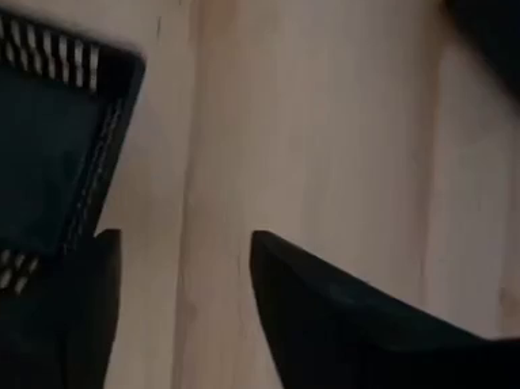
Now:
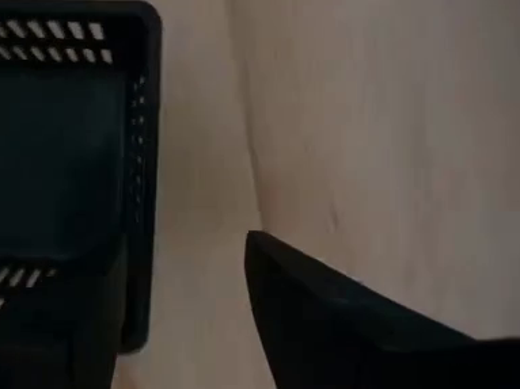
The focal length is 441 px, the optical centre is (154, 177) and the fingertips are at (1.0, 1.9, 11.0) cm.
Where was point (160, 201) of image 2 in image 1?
[106, 206]
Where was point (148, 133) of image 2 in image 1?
[111, 152]
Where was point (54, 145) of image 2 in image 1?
[26, 142]
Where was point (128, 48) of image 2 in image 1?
[111, 83]
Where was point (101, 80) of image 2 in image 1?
[80, 102]
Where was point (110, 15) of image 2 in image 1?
[111, 49]
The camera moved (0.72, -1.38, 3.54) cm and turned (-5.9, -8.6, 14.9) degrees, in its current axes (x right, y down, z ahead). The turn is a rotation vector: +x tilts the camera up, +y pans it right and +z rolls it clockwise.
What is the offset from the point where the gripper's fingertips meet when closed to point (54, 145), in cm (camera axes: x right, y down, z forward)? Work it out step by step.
Same point in image 1: (26, 142)
Lens distortion: small
Corrected for the turn = (26, 142) rotated by (5.9, 8.6, -14.9) degrees = (83, 123)
Shift in x = 83 - 54 = 29 px
Pixels from centre = 83 - 154 = -71 px
Depth = (focal length · move right - pixels from centre · move ahead) / shift = (441 · 0.72 - (-71) · 3.54) / 29 = (317.52 - (-251.34)) / 29 = 568.86 / 29 = 19.6 cm
Right of the camera = (x - centre x) · depth / focal length = (54 - 154) · 19.6 / 441 = -4.4 cm
Down from the camera = (y - centre y) · depth / focal length = (145 - 177) · 19.6 / 441 = -1.4 cm
Offset = (right, down, depth) - fingertips = (-4.4, -1.4, 19.6) - (1.0, 1.9, 11.0) = (-5.4, -3.3, 8.6) cm
Between the fingers? no
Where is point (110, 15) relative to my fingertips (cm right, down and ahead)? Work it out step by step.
Same point in image 1: (111, 49)
Lens distortion: small
Corrected for the turn = (111, 49) rotated by (5.9, 8.6, -14.9) degrees = (138, 7)
Shift in x = 138 - 110 = 28 px
Pixels from centre = 138 - 154 = -16 px
Depth = (focal length · move right - pixels from centre · move ahead) / shift = (441 · 0.72 - (-16) · 3.54) / 28 = (317.52 - (-56.64)) / 28 = 374.16 / 28 = 13.4 cm
Right of the camera = (x - centre x) · depth / focal length = (110 - 154) · 13.4 / 441 = -1.3 cm
Down from the camera = (y - centre y) · depth / focal length = (15 - 177) · 13.4 / 441 = -4.9 cm
Offset = (right, down, depth) - fingertips = (-1.3, -4.9, 13.4) - (1.0, 1.9, 11.0) = (-2.3, -6.8, 2.4) cm
Between the fingers? no
